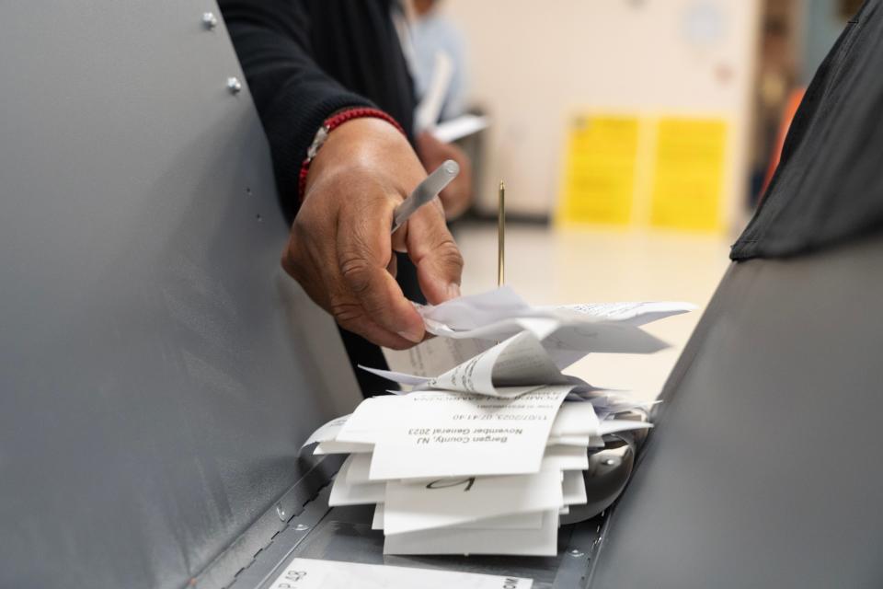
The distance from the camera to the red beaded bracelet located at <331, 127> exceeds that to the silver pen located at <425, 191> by 5 inches.
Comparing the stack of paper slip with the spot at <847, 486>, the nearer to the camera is the spot at <847, 486>.
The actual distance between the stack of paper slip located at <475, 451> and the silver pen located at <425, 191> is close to 7 inches.
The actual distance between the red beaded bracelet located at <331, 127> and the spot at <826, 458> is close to 17 inches.
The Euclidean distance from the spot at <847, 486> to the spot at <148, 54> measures 17 inches.
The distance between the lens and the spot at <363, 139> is 34 inches.
